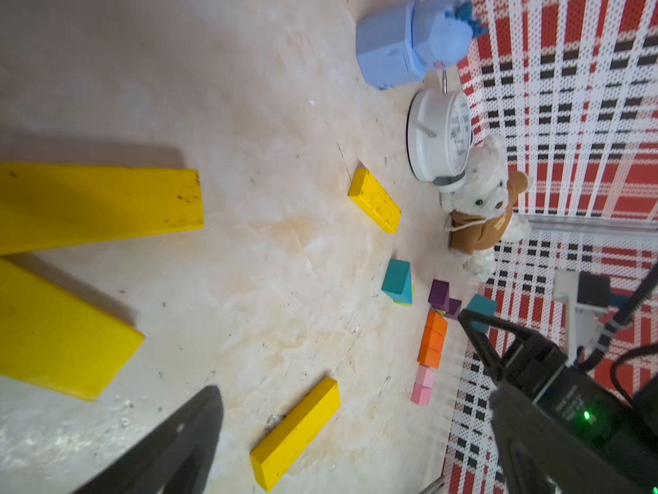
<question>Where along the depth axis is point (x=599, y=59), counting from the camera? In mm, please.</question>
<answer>419 mm</answer>
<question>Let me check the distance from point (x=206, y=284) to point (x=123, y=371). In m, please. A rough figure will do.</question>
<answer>0.05 m</answer>
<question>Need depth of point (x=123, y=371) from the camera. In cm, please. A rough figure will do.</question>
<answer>15 cm</answer>
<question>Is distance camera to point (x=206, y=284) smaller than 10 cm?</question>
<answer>no</answer>
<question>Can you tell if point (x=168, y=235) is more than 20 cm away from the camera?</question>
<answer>no</answer>
